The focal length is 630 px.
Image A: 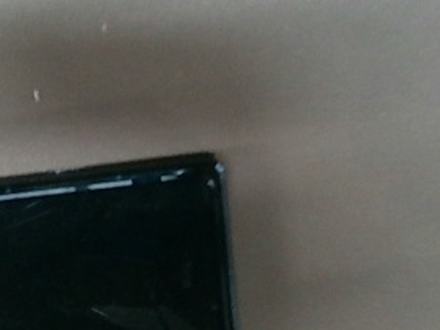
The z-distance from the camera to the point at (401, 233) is 15.8 centimetres.
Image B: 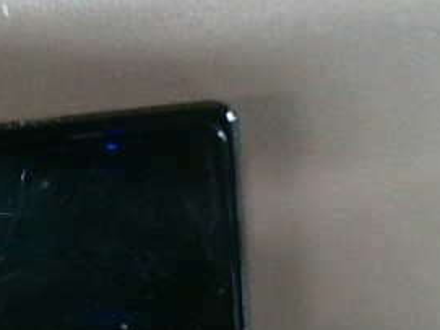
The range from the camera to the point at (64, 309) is 11.5 centimetres.
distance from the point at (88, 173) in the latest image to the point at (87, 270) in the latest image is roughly 1.9 centimetres
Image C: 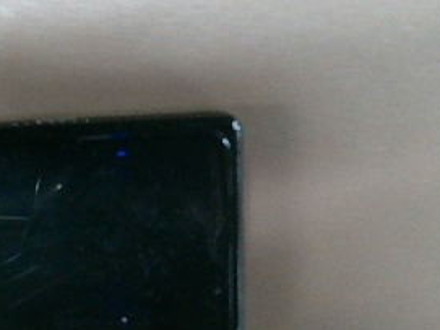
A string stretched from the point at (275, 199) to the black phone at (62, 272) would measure 4.6 centimetres.
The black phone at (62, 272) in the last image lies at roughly 11.8 centimetres from the camera.
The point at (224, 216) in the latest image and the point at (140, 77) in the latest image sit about 3.2 centimetres from each other.
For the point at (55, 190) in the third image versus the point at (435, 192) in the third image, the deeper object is the point at (435, 192) in the third image.
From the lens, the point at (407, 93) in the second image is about 12.4 centimetres away.
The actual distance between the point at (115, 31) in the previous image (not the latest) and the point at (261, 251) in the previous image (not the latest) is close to 5.1 centimetres.
